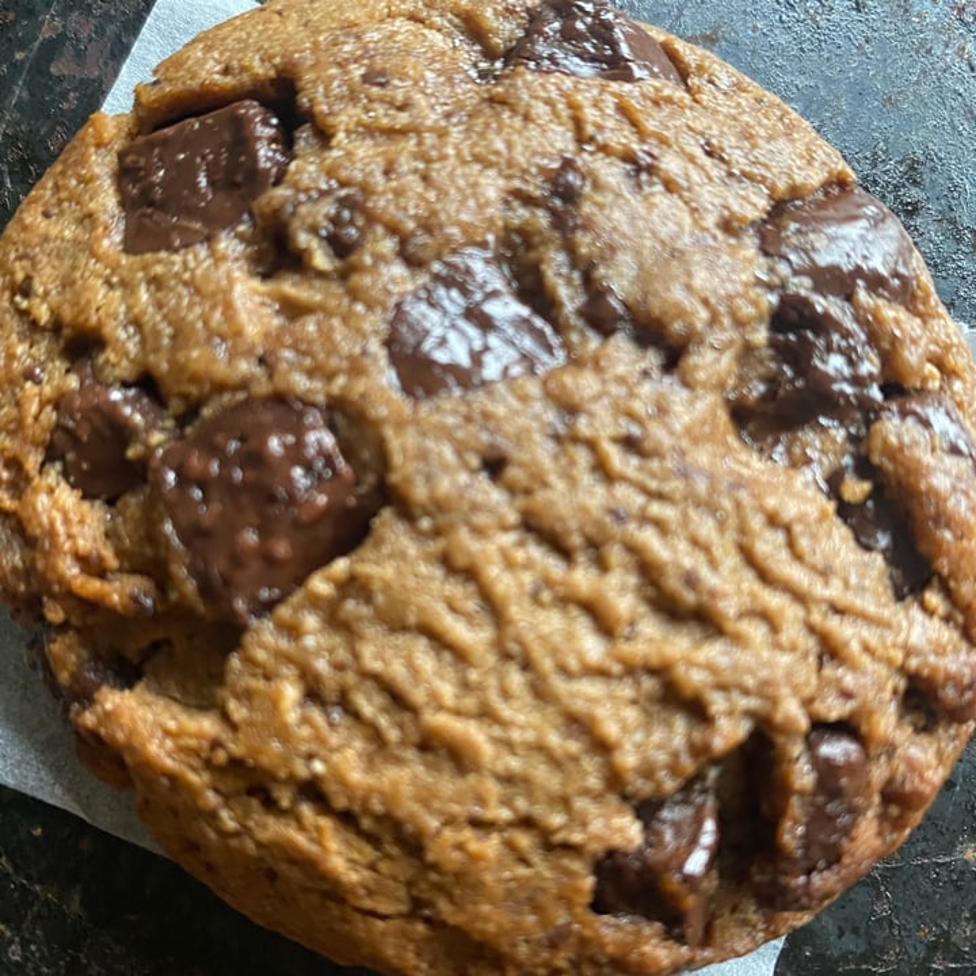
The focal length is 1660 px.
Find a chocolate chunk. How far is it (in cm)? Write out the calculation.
Pixel: (258, 503)
Opposite edges: (231, 617), (282, 400)
Span in pixels = sqrt((282 - 231)^2 + (617 - 400)^2) = 223 px
True span ≈ 2.0 cm
Depth = focal length * true span / span in pixels = 1660 * 2.0 / 223 = 14.9 cm
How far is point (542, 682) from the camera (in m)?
0.147
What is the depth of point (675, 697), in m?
0.148
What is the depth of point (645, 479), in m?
0.149
